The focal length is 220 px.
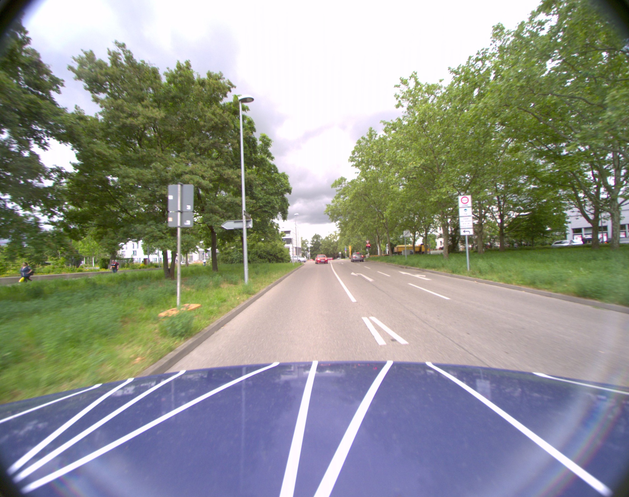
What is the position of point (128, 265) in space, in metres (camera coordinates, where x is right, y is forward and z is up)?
(-24.44, 28.88, -1.93)

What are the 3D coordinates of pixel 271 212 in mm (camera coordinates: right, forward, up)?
(-2984, 15058, 2634)

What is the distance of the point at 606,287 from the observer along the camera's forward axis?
5.67 m

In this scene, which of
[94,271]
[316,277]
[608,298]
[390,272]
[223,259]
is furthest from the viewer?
[223,259]

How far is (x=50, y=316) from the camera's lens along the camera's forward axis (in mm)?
5103

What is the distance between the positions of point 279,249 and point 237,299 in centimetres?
2768

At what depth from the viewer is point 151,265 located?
3073 cm

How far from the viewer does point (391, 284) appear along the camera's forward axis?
10187 millimetres

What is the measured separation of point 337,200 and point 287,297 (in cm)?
2981

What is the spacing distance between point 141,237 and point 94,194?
2.39m

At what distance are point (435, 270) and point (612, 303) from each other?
9005 millimetres

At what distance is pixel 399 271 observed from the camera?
15.7 metres

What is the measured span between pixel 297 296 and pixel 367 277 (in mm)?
6199

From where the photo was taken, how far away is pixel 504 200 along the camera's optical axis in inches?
1290

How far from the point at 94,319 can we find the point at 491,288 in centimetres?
1158

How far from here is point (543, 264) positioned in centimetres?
1093

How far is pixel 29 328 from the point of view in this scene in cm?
413

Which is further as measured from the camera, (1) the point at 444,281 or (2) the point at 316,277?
(2) the point at 316,277

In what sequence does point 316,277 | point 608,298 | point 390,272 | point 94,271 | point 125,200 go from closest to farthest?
1. point 608,298
2. point 125,200
3. point 316,277
4. point 390,272
5. point 94,271

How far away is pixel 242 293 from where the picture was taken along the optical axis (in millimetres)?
7152

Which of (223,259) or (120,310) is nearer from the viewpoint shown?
(120,310)

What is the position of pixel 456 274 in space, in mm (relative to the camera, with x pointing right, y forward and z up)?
(7160, 11233, -1188)

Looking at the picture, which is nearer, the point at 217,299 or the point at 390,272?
the point at 217,299
